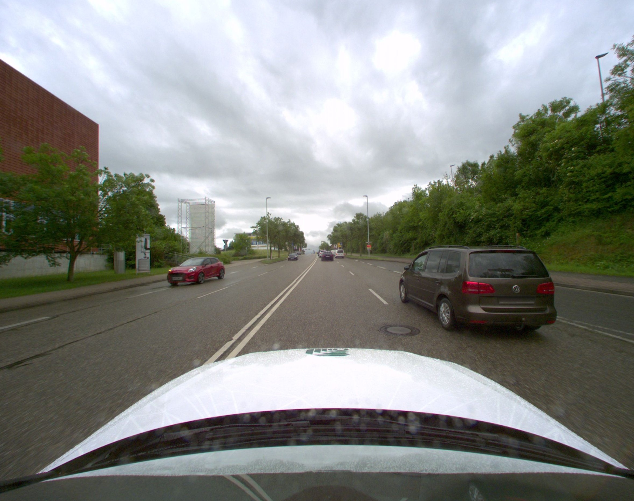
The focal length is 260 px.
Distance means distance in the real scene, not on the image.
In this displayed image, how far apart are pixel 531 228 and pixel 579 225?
132 inches

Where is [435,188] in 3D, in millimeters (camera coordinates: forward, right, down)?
(28312, 13093, -6725)

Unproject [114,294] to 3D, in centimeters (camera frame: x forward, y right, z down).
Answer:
(1227, -924, 200)

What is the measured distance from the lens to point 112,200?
17816mm

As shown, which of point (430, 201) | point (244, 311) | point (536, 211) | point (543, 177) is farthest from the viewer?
point (430, 201)

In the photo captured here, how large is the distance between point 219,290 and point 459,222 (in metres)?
20.5

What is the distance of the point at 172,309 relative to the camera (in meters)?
7.68

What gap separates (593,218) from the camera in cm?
1293

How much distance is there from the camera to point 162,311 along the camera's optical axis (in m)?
7.58

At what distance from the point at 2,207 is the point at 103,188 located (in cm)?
411

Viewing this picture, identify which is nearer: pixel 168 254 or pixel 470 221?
pixel 470 221

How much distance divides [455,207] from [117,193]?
25.3 meters

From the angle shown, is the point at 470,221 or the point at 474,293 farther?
the point at 470,221

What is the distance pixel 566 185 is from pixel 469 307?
56.3ft

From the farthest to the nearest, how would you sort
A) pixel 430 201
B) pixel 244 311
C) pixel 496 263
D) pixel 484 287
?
pixel 430 201, pixel 244 311, pixel 496 263, pixel 484 287

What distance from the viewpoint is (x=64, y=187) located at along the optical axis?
15241mm

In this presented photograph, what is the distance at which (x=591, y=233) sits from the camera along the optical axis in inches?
503

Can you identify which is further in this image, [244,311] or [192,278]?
[192,278]

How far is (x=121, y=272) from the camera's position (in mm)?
23415

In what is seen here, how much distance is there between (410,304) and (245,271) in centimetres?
1840

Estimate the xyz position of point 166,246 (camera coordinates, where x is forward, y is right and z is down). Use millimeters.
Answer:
(31598, -17833, -455)

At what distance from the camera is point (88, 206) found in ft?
45.4

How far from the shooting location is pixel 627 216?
11.7m
